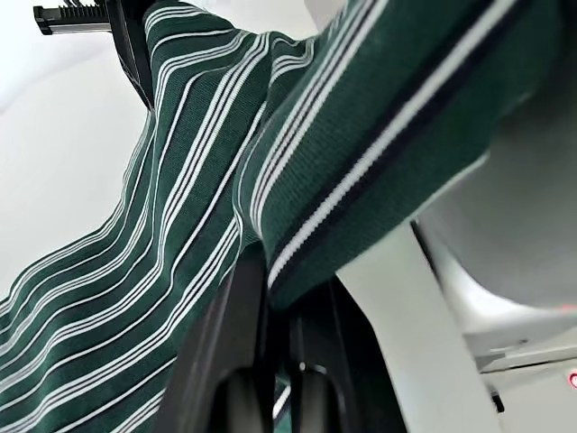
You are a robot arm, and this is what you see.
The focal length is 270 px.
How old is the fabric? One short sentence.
I can't tell the fabric's age from a photo.
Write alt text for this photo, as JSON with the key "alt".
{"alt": "Close-up of a black gripper holding green fabric with white stripes"}
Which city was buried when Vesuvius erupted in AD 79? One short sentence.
Pompeii was buried by the eruption of Vesuvius in AD 79.
Distance to the spot at pixel [107, 258] exceeds distance to the spot at pixel [522, 22] by how much? A rough figure will do.
by 6in
Judging by depth only, is the spot at pixel [48, 271] nearer to the viewer than the spot at pixel [126, 333]? True or false?
false
Which sits closer to the camera, the striped fabric @ [135, 299] or the spot at pixel [306, 290], in this frame?
Looks like the spot at pixel [306, 290].
The spot at pixel [227, 286] is how far from the striped fabric @ [135, 299]? A rough figure will do.
Approximately 5in.
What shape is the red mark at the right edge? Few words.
Round, partly cut off
